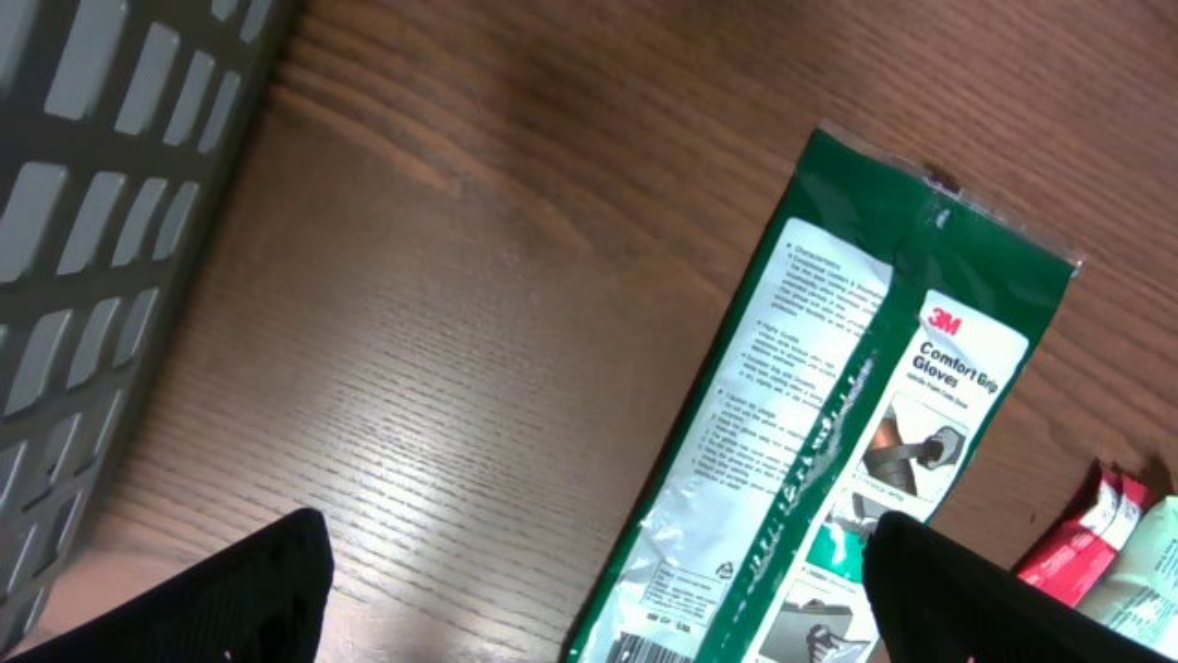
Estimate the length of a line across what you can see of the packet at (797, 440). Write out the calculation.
Actual size ≈ 12.5 cm
Endpoints: (692, 389), (933, 507)
Apparent size = √((933 − 692)² + (507 − 389)²) = 268 px
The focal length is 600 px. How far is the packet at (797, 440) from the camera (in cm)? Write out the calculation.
Distance from the camera = focal length × actual size / apparent size = 600 × 12.5 / 268 = 28.0 cm
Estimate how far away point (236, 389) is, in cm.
24.5
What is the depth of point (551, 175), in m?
0.246
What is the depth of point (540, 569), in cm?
26.9
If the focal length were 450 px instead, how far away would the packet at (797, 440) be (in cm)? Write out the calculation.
Distance from the camera = focal length × actual size / apparent size = 450 × 12.5 / 268 = 21.0 cm
